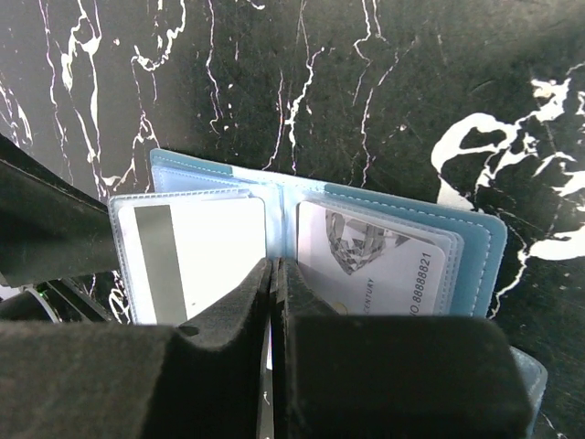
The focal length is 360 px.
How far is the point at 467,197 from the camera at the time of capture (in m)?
0.10

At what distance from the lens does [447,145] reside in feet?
0.33

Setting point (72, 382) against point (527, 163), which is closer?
point (72, 382)

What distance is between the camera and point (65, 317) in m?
0.34

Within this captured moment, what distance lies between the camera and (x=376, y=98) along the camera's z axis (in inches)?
4.26

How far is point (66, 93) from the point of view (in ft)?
0.69

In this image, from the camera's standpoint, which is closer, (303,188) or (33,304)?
(303,188)

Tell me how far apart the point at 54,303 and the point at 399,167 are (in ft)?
1.15

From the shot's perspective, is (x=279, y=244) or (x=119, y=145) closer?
(x=279, y=244)

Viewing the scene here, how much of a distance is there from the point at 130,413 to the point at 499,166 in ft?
0.33

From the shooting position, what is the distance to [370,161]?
11.6 cm

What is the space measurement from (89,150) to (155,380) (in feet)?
0.73

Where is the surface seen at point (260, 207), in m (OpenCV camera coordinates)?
(-0.012, -0.006, 0.138)

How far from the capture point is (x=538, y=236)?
0.10 metres

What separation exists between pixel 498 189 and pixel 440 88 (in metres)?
0.03

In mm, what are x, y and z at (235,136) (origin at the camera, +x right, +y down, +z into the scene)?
(-23, -35, 146)

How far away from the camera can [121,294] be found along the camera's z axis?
0.872 feet

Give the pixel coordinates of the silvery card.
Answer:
(384, 261)
